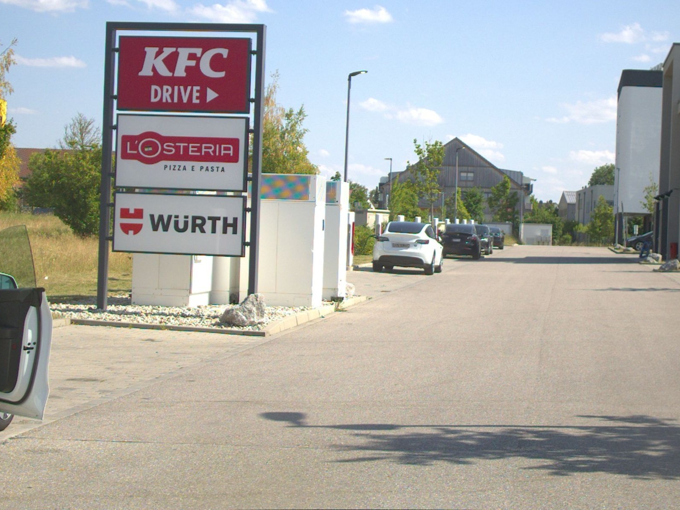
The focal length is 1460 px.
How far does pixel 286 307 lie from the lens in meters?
23.7

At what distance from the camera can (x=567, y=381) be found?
47.6ft

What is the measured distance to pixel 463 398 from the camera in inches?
508

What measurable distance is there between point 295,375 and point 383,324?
24.1 feet

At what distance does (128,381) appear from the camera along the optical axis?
561 inches

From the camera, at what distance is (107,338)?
18.4 metres

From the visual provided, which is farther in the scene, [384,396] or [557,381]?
[557,381]

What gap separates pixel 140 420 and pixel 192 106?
10.8 metres

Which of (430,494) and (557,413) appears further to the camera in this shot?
(557,413)

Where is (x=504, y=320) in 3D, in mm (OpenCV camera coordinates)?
(2618, 1030, 23184)

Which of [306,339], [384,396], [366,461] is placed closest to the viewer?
[366,461]

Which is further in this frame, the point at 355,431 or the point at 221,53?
the point at 221,53

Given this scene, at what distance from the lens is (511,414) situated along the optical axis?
11.9m

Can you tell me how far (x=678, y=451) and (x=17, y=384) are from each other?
14.8 feet

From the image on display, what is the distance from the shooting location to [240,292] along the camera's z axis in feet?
80.9

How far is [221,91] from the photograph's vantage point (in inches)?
847

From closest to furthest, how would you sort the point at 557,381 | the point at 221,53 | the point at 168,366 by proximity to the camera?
the point at 557,381 → the point at 168,366 → the point at 221,53

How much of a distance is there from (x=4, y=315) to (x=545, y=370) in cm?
754

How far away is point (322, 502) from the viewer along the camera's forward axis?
817cm

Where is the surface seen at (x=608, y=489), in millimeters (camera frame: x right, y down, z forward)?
(1597, 1385, 8660)

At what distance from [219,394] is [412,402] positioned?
1806 mm

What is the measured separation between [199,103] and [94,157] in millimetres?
36002

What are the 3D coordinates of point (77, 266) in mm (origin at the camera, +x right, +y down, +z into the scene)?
(-5905, 262, 32735)
